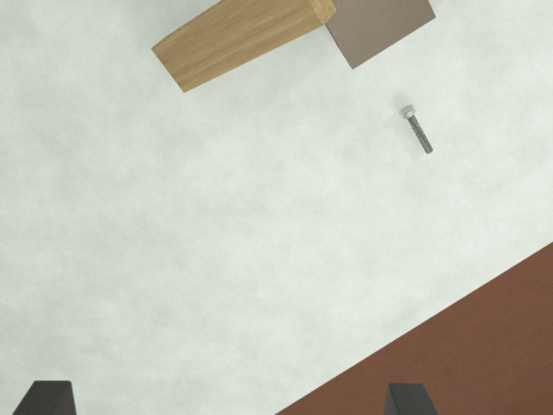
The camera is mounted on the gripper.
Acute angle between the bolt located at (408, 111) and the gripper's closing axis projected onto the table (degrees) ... 54 deg
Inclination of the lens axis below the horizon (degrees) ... 61 deg
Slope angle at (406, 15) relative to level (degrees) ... 0 deg
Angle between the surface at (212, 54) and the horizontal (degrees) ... 35 deg
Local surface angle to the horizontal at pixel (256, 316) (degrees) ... 0 deg
